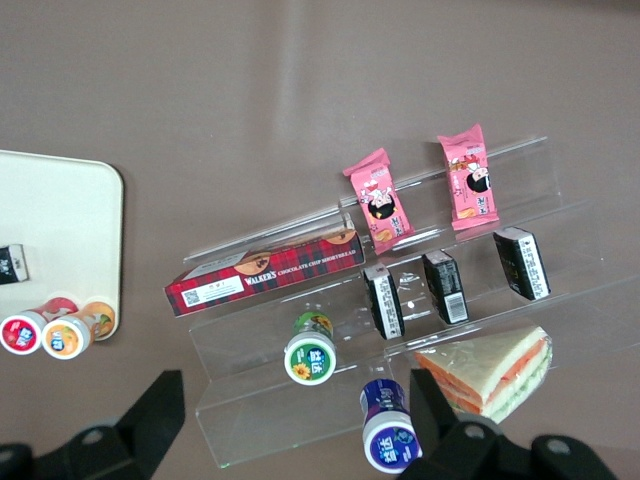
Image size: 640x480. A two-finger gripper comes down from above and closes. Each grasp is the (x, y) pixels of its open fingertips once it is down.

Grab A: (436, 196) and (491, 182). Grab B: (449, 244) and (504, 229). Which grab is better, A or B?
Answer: A

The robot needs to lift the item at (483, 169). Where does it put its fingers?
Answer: [[430, 191], [495, 178]]

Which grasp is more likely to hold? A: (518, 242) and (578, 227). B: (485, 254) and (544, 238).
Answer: B

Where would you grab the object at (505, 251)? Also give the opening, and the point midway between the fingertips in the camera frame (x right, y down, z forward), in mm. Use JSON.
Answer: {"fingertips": [[484, 242], [551, 270]], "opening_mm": 87, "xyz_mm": [223, 19, 441]}

